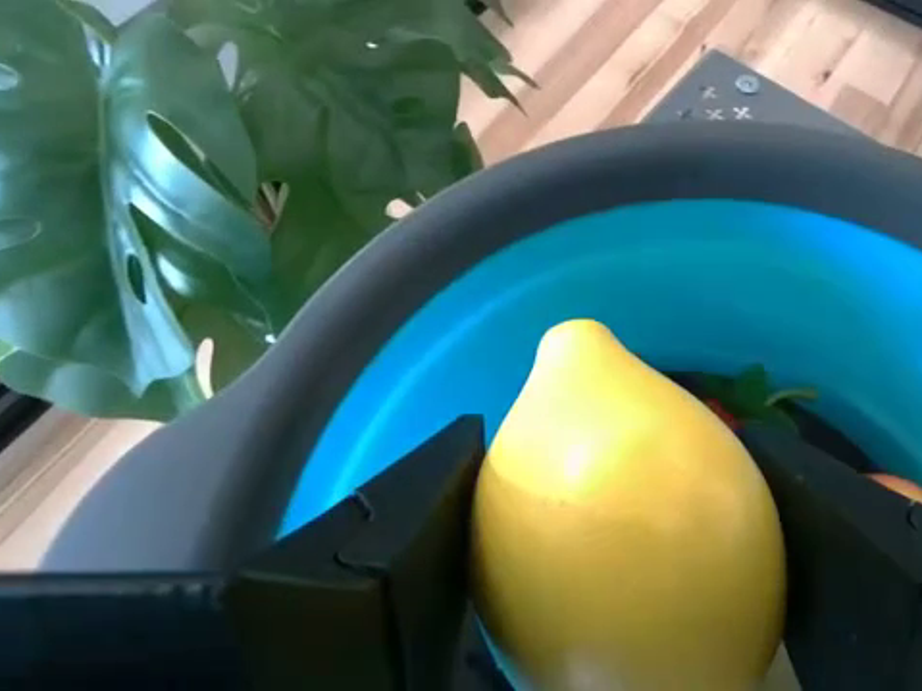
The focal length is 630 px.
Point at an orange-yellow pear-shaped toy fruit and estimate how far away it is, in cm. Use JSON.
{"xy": [628, 539], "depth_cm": 7.1}
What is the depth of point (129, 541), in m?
0.09
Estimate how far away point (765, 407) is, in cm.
16.9
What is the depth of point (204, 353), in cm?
15.3
